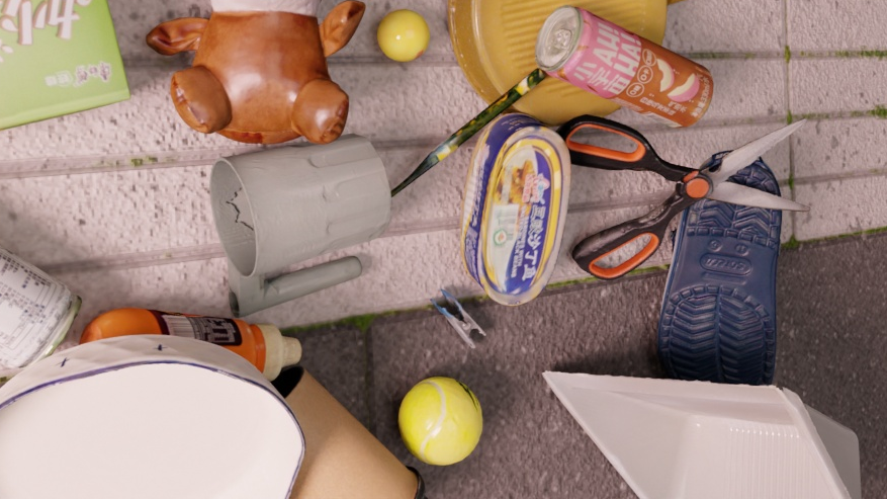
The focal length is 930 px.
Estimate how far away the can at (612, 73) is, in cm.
74.9
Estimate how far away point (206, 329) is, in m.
0.592
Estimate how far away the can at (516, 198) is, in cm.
73.9
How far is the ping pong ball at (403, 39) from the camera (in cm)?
71.1
